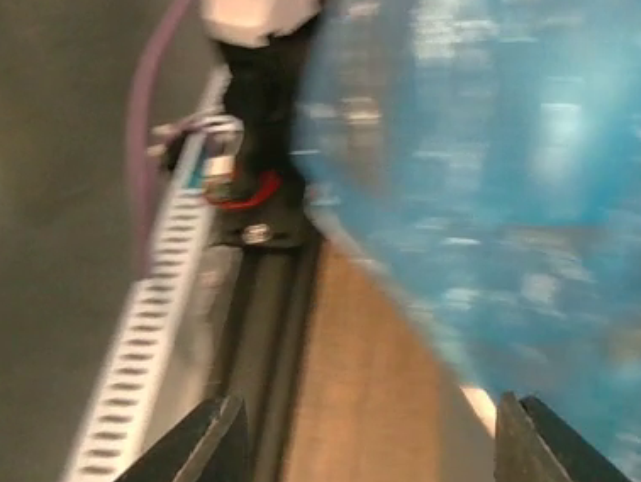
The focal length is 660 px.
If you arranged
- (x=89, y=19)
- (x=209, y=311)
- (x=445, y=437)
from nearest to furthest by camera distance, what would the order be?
(x=445, y=437), (x=209, y=311), (x=89, y=19)

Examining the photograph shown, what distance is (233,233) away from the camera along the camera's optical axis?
1.692ft

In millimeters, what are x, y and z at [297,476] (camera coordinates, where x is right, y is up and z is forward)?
(-13, -144, 418)

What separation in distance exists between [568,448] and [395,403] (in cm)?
37.5

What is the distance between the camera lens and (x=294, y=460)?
424 mm

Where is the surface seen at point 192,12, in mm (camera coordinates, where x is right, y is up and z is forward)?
(-137, 245, 704)

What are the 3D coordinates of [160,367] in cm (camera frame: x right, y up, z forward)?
(-10.9, -8.6, 46.6)

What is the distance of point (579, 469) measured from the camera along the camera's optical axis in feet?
0.227

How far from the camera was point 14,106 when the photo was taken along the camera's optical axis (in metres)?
0.635

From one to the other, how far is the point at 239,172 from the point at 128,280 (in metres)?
0.119

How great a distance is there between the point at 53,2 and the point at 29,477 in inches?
20.57

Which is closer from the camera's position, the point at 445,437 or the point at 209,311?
the point at 445,437

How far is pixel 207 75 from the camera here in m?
0.643

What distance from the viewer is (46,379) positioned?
0.469 metres

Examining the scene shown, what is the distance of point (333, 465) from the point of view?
1.376 ft

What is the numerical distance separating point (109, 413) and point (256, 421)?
0.098 metres

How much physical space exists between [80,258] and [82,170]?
9.4cm

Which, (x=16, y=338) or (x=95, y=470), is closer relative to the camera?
(x=95, y=470)

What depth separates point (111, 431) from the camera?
1.450 ft

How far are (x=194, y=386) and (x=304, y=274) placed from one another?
0.112 meters

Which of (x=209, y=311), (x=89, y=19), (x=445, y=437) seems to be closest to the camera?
(x=445, y=437)

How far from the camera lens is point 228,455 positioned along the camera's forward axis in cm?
8.6
